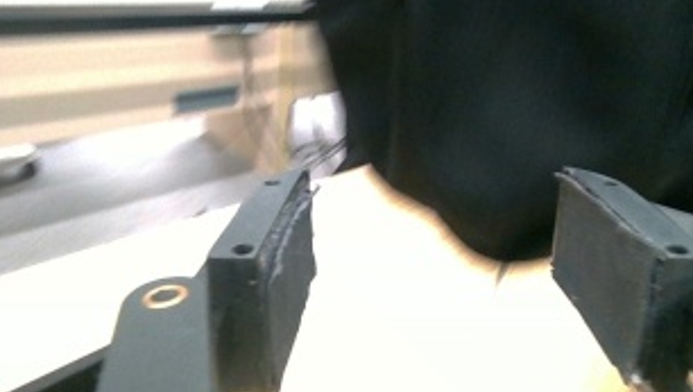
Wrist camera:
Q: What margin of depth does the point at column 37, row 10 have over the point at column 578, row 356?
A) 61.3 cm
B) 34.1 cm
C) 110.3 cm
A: A
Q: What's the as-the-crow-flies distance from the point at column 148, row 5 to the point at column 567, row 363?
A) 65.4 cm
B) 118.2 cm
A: B
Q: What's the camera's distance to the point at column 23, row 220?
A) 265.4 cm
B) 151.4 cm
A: B
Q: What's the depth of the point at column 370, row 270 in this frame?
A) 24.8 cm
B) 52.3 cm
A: B
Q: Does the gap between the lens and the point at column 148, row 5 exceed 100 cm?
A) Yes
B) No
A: A
